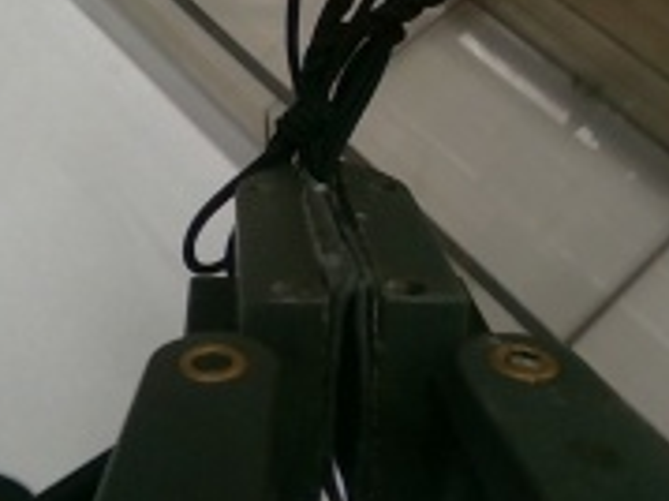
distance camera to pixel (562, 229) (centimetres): 18.0
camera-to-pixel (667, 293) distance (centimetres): 17.4
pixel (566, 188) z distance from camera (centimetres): 18.5
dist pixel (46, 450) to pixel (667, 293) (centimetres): 12.7
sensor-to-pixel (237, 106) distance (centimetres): 18.0
